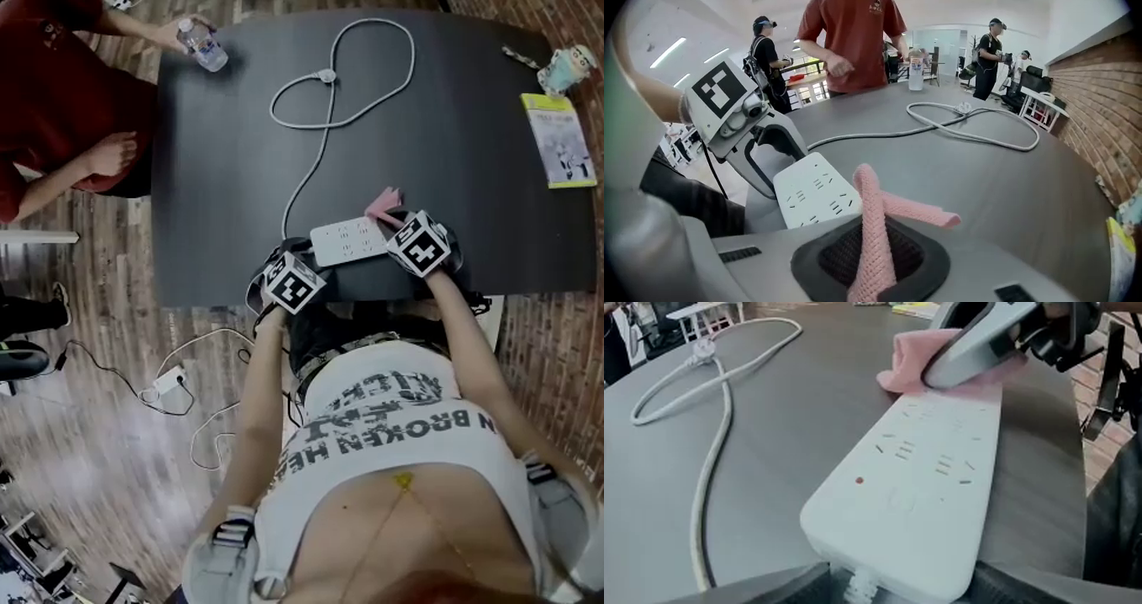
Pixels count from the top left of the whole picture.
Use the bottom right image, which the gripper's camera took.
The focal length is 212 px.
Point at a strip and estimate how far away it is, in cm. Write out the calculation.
Location: (909, 485)
Endpoints: (833, 470), (988, 502)
Size in the image = sqrt((988 - 833)**2 + (502 - 470)**2) = 158 px
True size ~ 8.6 cm
Distance from the camera = focal length * true size / size in the image = 212 * 8.6 / 158 = 11.5 cm
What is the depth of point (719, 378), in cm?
21.2
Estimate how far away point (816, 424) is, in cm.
18.5
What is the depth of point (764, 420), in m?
0.181
